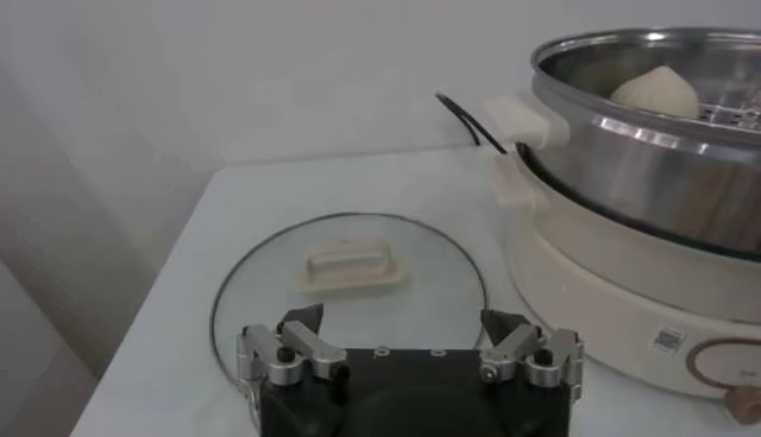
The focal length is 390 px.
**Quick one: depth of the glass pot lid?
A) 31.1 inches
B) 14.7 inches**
B)

